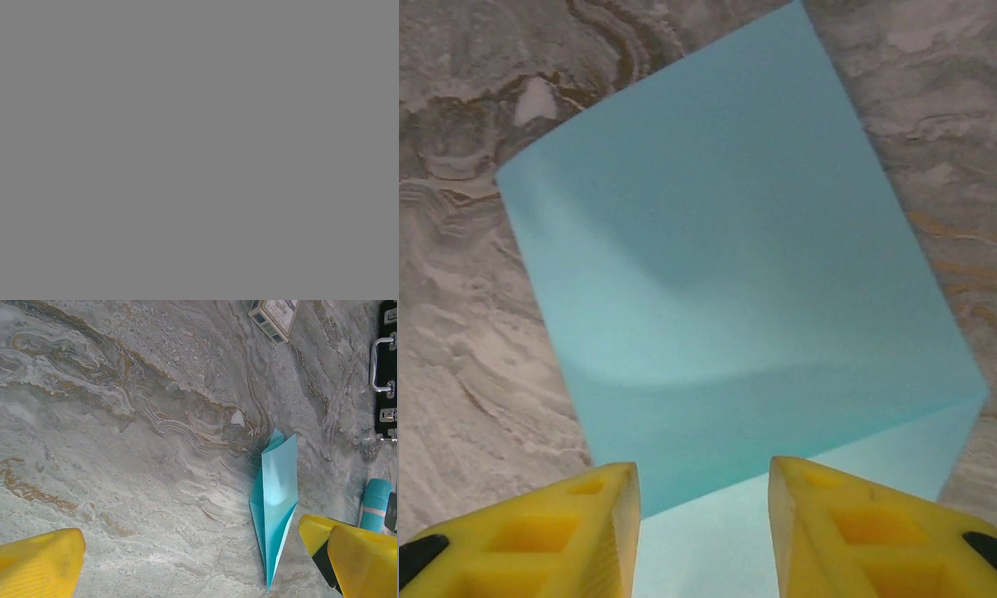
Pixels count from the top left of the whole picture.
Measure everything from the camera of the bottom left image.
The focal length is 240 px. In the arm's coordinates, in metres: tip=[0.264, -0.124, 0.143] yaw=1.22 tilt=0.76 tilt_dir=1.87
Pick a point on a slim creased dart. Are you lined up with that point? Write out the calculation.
Slim creased dart: pixel (276, 499)
Where the gripper would land if lowered straight down: (109, 490)
Gap right in the picture ≈ 0.193 m
Gap up in the picture ≈ -0.030 m
Picture right, in the arm's axes = (cos(yaw), sin(yaw)) = (cos(1.22), sin(1.22)) = (0.344, 0.939)
Picture up, in the arm's axes = (-sin(yaw), cos(yaw)) = (-0.939, 0.344)
Move = gap right × picture right + gap up × picture up = 0.193 × (0.344, 0.939) + (-0.030) × (-0.939, 0.344) = (0.095, 0.171) m
Goal = tip + move = (0.264, -0.124) + (0.095, 0.171) = (0.359, 0.047) m
Length of the move = √(0.095² + 0.171²) = 0.196 m
Lined up (within 0.02 m)? 0.196 ≥ 0.02, so no
